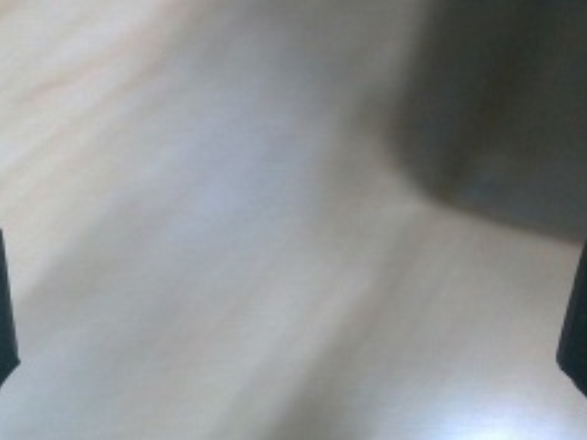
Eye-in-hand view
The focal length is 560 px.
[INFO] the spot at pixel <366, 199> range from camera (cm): 19
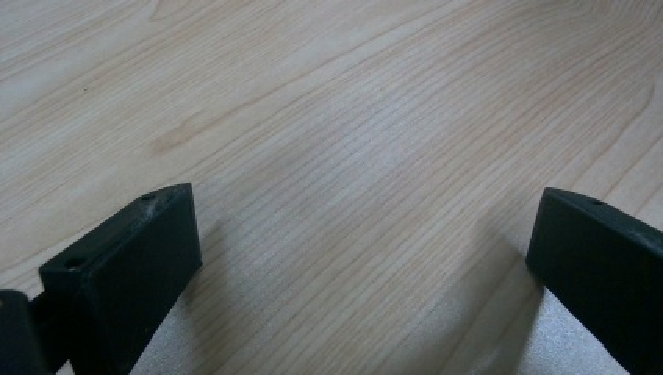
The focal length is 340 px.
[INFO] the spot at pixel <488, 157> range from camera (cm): 11
